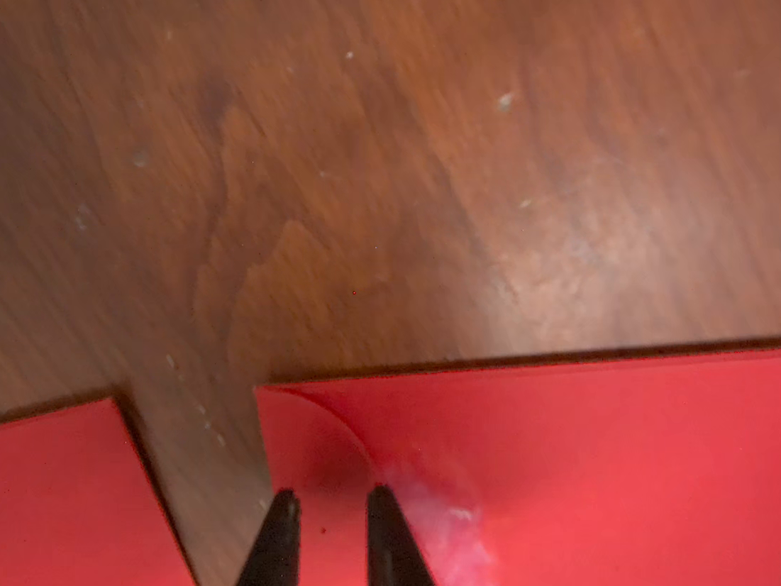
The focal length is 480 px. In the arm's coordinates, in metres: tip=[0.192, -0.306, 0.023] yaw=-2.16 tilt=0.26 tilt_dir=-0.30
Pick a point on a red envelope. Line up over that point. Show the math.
Red envelope: pixel (600, 490)
Going straight down, the gripper lands at: (342, 466)
Offset right in the image ≈ 0.055 m
Offset up in the image ≈ -0.004 m
Image right, in the arm's axes = (cos(yaw), sin(yaw)) = (cos(-2.16), sin(-2.16)) = (-0.556, -0.831)
Image up, in the arm's axes = (-sin(yaw), cos(yaw)) = (0.831, -0.556)
Move = offset right × image right + offset up × image up = 0.055 × (-0.556, -0.831) + (-0.004) × (0.831, -0.556) = (-0.034, -0.043) m
Goal = tip + move = (0.192, -0.306) + (-0.034, -0.043) = (0.158, -0.349) m
Length of the move = √((-0.034)² + (-0.043)²) = 0.055 m
Lined up already (within 0.02 m)? 0.055 ≥ 0.02, so no
